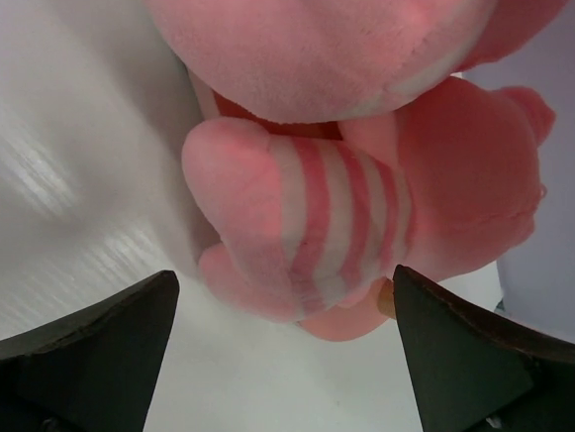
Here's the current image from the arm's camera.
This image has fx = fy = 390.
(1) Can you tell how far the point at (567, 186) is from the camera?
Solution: 39.1 centimeters
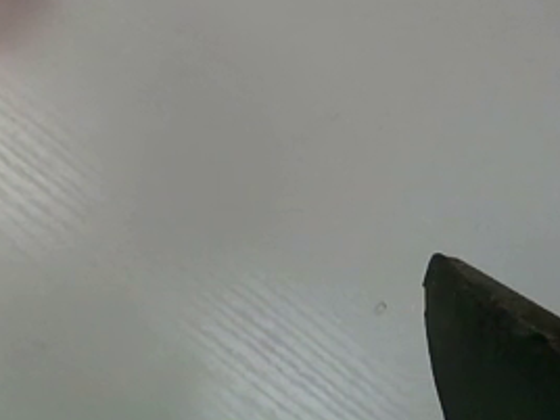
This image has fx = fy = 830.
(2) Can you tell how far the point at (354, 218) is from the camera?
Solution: 34.6 centimeters
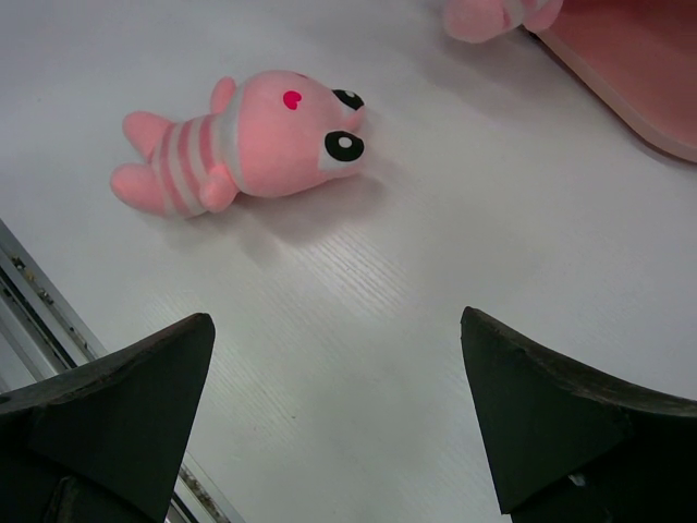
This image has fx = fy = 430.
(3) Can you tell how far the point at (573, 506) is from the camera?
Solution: 7.6 centimeters
